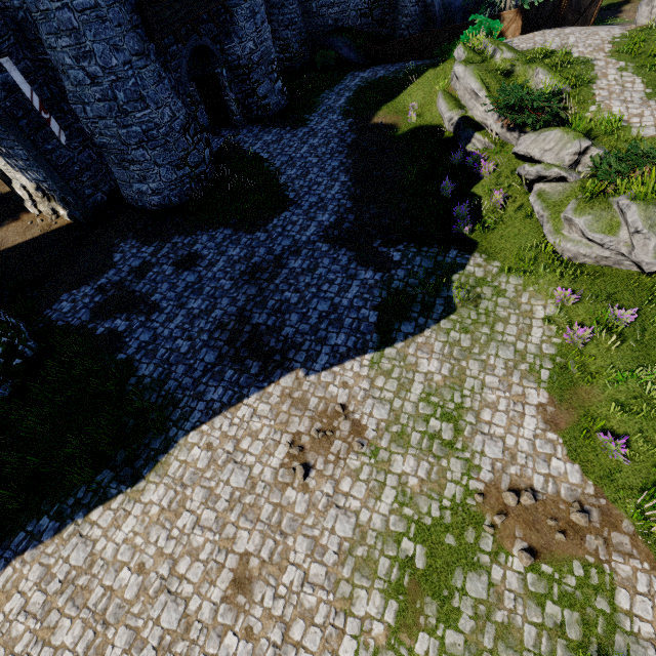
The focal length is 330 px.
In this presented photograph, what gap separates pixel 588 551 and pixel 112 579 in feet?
33.0

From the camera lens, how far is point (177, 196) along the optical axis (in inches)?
596

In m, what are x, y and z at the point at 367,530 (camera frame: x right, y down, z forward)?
(0.87, 4.44, 7.20)

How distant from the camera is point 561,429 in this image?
7918 millimetres

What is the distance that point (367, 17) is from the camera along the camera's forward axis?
22.6 m

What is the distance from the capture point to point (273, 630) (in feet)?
21.1

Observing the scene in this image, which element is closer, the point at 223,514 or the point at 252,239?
the point at 223,514

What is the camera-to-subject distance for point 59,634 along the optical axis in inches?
266

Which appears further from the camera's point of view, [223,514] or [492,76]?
[492,76]

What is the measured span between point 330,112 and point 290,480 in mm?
19479

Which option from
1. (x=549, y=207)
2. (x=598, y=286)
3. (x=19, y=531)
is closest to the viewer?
(x=19, y=531)

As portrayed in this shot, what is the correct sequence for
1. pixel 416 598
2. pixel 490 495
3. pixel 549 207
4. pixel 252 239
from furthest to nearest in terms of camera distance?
pixel 252 239, pixel 549 207, pixel 490 495, pixel 416 598

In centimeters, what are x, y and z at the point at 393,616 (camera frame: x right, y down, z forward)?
(127, 561, 638)

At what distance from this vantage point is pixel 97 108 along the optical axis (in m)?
12.2

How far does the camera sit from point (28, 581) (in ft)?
24.4

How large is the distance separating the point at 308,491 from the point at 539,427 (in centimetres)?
581

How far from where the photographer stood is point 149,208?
15.4m

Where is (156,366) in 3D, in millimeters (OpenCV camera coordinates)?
(-5517, 1235, 10539)

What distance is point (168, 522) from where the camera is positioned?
7684 mm

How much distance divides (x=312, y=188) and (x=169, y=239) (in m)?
6.62

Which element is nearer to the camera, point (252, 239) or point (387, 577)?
point (387, 577)

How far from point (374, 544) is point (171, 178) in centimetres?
1575

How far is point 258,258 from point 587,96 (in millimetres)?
14009
